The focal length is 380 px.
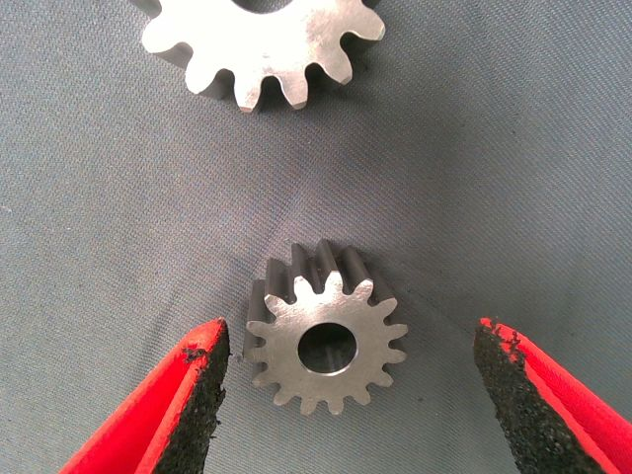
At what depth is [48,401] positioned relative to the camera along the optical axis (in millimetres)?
119

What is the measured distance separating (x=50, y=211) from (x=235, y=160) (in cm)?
5.1

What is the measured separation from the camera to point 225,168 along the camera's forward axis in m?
0.10

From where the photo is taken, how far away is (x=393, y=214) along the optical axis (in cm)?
11.3

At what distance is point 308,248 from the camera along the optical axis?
11.3 centimetres

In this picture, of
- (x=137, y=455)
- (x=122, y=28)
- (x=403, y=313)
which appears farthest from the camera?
(x=403, y=313)

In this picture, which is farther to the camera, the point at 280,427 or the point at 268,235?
the point at 280,427

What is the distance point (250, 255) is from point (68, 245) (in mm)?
50

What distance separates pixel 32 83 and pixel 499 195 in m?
0.13

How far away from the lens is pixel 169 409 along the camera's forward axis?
0.06 m

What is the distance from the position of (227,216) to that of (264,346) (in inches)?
1.49

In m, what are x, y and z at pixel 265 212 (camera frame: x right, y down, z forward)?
(-0.016, -0.005, 0.109)

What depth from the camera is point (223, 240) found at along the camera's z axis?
0.11m

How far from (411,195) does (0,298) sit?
12.1 cm

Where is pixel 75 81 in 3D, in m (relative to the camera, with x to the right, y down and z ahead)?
(-0.060, -0.037, 0.092)

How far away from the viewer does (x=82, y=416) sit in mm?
122

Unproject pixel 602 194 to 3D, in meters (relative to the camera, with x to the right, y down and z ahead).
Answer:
(0.088, -0.012, 0.118)

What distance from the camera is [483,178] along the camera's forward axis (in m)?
0.11

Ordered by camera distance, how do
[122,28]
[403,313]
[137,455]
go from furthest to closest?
[403,313], [122,28], [137,455]

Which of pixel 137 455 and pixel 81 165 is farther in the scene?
pixel 81 165

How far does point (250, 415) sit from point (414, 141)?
0.10m

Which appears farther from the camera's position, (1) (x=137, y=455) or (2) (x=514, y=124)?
(2) (x=514, y=124)

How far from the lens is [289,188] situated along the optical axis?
10.8cm
